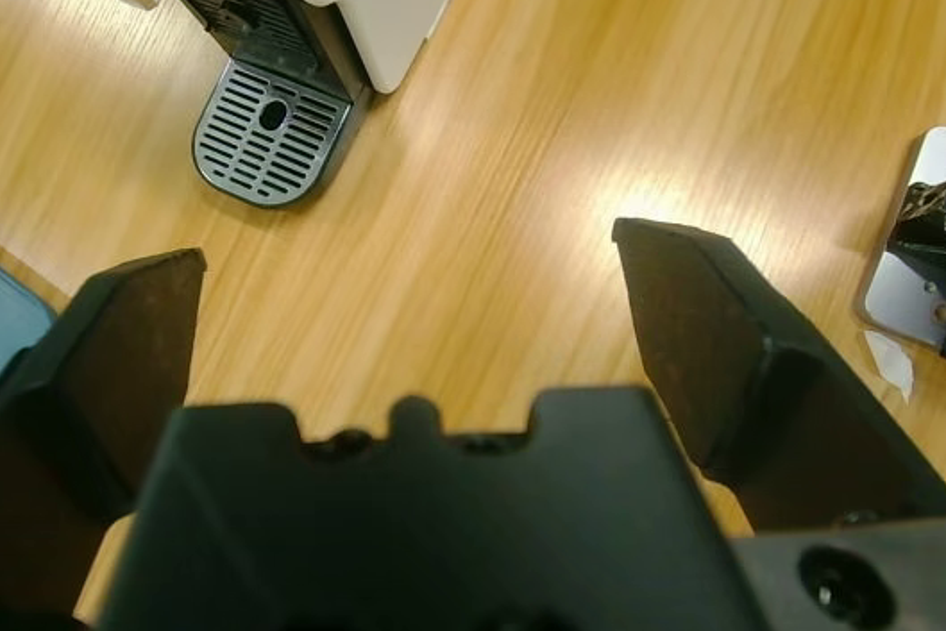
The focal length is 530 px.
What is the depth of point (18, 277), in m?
0.348
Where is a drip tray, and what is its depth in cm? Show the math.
Location: (270, 136)
Edge pixels: (239, 198), (291, 79)
Size in pixels = √((291 - 239)² + (198 - 79)²) = 130 px
True size ≈ 7.6 cm
Depth = focal length × true size / size in pixels = 530 × 7.6 / 130 = 31.0 cm
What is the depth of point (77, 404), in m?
0.076
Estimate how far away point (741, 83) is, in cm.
29.5
